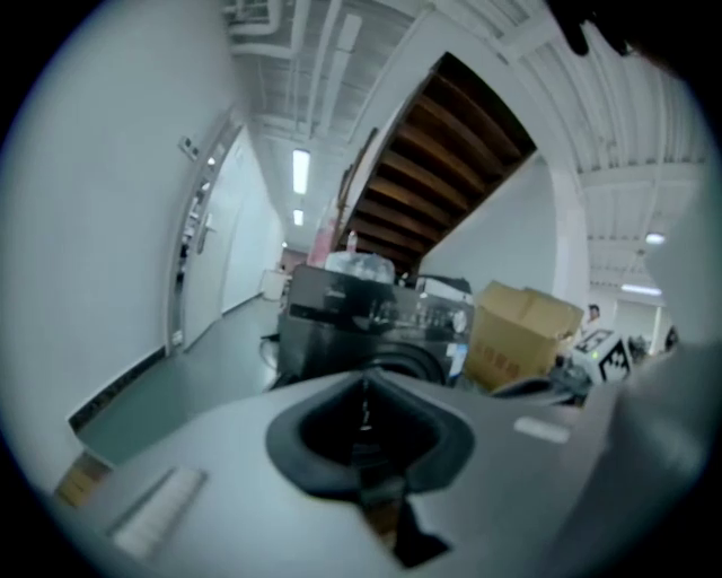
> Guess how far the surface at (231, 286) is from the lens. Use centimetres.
201.9
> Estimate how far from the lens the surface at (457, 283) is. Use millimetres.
1428
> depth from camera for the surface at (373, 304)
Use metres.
0.404
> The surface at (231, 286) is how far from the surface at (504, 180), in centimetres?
350.9
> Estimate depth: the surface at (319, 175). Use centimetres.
244.1
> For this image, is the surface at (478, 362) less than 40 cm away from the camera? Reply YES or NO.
NO
